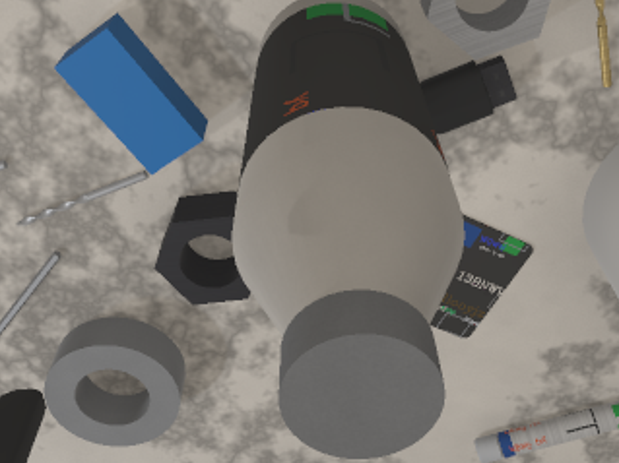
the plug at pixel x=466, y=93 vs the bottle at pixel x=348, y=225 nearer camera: The bottle.
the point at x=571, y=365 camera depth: 0.37 metres.
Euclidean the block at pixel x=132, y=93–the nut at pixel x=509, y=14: 0.13 metres.
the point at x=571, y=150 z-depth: 0.31 metres.
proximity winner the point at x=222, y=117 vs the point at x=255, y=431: The point at x=222, y=117.
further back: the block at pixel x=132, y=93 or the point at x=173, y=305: The point at x=173, y=305.
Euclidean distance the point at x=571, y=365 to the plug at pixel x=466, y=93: 0.15 metres.
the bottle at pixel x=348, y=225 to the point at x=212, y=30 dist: 0.15 metres.
